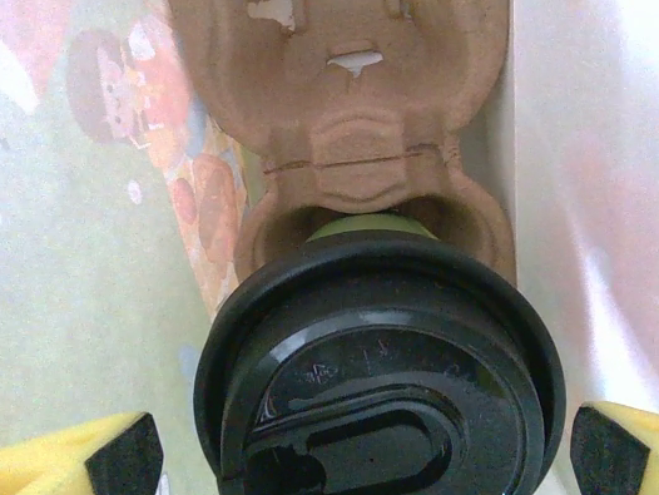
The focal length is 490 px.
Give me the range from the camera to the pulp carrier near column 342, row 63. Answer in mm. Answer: 190 millimeters.
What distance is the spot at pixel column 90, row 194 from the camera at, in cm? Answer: 11.4 centimeters.
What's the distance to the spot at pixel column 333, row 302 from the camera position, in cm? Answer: 10.1 centimeters.
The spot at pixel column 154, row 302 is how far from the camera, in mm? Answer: 132 millimeters.
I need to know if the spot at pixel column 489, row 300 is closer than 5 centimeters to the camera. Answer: No.
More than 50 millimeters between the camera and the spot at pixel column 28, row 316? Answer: Yes.
